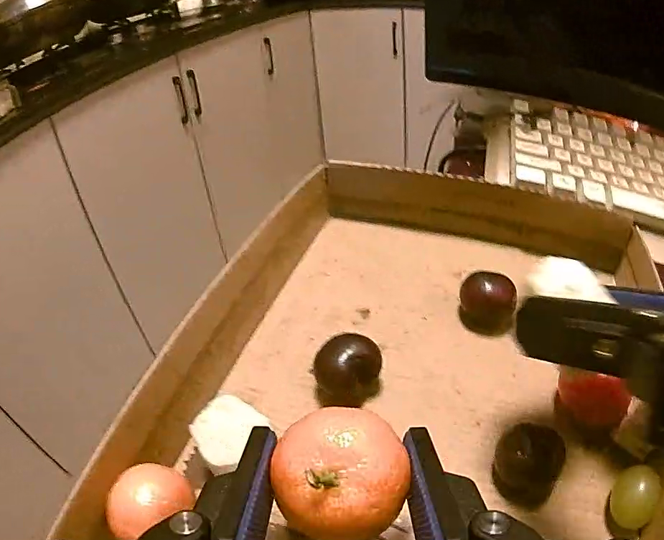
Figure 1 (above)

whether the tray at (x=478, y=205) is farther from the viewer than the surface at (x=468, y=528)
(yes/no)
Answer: Yes
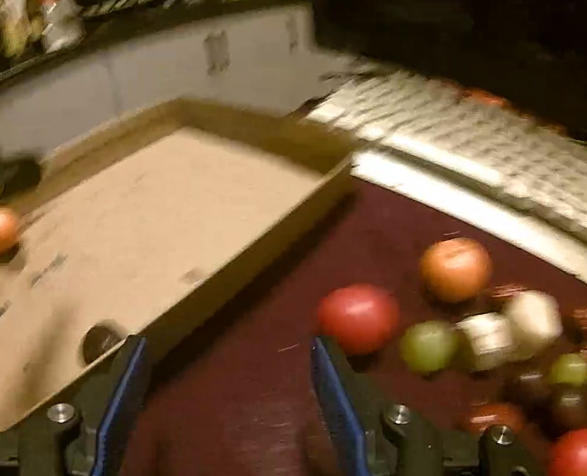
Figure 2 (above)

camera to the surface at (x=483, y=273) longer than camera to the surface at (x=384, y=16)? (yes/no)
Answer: No
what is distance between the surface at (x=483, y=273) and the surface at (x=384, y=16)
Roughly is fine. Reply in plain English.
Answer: My estimate is 29 cm.
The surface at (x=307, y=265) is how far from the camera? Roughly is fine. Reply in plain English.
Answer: Somewhere near 20 cm.
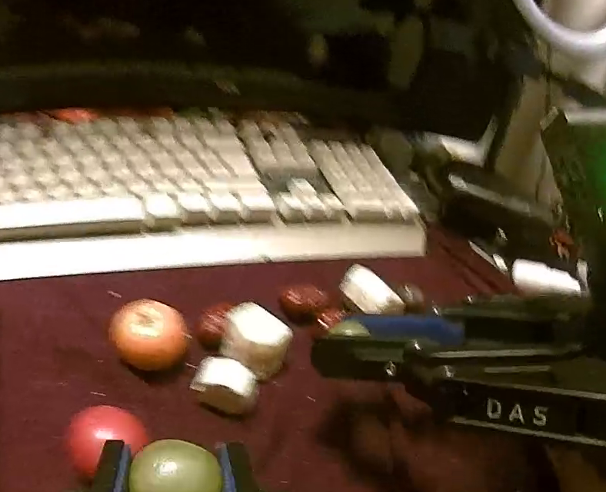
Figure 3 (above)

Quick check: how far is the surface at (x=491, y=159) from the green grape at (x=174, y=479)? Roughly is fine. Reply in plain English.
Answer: It comes to 48 cm.
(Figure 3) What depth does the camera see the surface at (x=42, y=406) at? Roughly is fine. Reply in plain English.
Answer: Around 18 cm.
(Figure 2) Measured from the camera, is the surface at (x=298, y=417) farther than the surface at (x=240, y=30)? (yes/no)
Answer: No
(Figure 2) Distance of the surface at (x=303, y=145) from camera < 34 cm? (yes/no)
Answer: Yes
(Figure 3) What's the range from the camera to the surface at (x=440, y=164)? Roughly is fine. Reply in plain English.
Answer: 52 cm.
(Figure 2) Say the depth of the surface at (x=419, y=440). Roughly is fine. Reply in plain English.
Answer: About 7 cm.
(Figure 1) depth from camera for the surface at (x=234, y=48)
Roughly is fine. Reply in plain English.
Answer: Maybe 107 cm.
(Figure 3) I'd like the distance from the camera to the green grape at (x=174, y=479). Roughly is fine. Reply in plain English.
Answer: Roughly 9 cm.
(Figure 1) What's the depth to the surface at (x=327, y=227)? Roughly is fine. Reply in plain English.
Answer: The camera is 27 cm from the surface at (x=327, y=227).
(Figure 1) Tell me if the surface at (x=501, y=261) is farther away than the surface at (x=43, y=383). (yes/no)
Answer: No
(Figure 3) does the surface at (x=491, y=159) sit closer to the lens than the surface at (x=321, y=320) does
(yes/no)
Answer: No
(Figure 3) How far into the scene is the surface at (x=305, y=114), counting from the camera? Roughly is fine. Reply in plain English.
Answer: Roughly 45 cm from the viewpoint.
